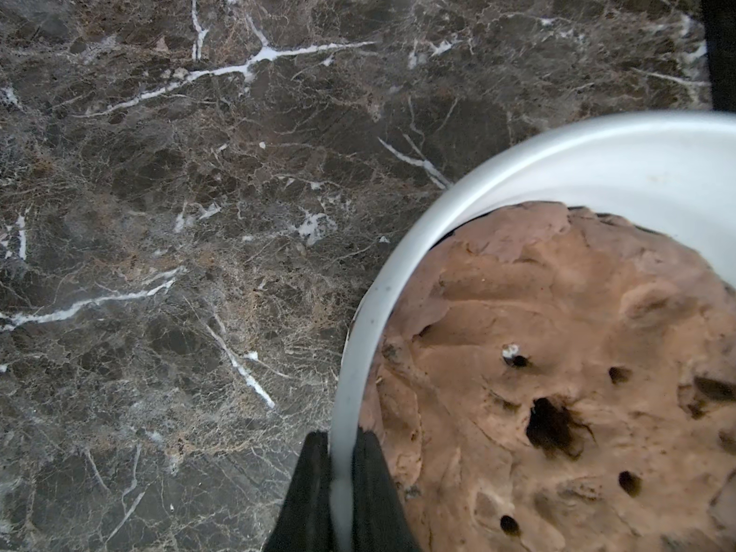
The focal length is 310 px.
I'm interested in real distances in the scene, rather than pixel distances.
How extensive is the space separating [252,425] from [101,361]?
0.462 feet

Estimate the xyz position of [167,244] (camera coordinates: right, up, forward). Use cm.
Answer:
(-17.7, 2.6, 26.2)

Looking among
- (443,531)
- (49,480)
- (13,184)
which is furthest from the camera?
(13,184)

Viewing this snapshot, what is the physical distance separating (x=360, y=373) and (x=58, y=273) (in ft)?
1.055

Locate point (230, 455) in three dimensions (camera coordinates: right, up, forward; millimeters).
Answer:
(-111, -135, 247)

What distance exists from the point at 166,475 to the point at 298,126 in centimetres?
29.6

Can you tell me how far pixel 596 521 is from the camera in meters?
0.126

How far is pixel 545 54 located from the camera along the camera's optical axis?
290 mm

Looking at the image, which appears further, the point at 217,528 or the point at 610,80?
the point at 610,80

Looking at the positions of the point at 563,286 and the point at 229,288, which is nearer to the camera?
the point at 563,286

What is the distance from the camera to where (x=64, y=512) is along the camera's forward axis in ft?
0.783

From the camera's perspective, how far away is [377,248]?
0.877 feet

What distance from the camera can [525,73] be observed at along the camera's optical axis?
288 millimetres

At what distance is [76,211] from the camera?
0.861 ft

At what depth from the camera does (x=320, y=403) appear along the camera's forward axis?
253mm

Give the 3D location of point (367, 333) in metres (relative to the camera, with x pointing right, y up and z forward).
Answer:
(-0.001, -0.015, 0.090)

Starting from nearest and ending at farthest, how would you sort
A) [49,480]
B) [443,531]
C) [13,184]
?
[443,531] < [49,480] < [13,184]

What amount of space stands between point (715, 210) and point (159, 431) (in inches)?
13.81

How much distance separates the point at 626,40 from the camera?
0.294 m

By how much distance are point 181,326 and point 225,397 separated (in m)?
0.068

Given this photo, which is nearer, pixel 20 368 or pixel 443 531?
pixel 443 531

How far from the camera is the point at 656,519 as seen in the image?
0.126m

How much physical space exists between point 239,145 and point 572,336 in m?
0.277
